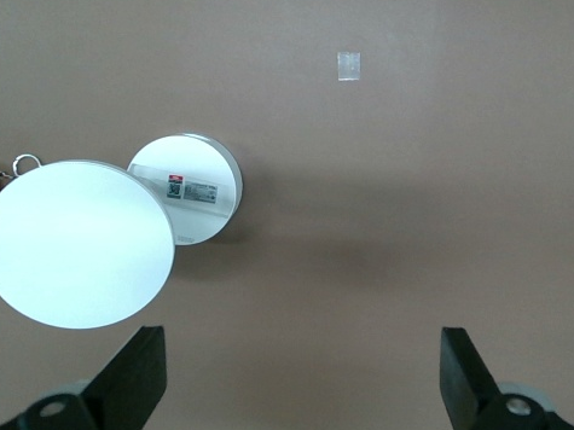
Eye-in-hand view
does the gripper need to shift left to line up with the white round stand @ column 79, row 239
Yep
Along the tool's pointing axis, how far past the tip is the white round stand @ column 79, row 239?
0.14 meters
